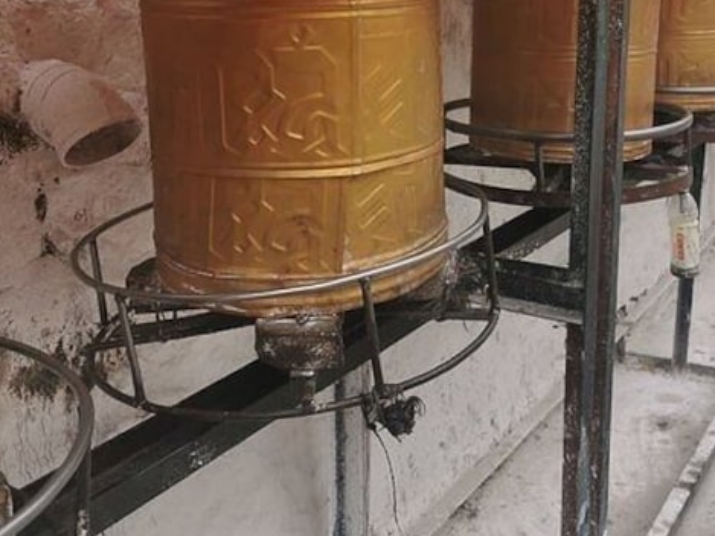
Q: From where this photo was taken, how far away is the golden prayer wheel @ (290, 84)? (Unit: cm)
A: Approximately 215.6 cm.
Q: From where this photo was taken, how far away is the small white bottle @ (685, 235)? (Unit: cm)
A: Approximately 410.0 cm.
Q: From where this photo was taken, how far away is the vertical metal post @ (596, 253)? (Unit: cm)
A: Approximately 283.0 cm.
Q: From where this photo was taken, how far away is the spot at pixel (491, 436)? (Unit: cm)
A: Approximately 479.6 cm.
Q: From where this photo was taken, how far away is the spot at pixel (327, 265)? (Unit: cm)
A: Approximately 222.3 cm.
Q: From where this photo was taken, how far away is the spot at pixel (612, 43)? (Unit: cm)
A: Approximately 273.2 cm.
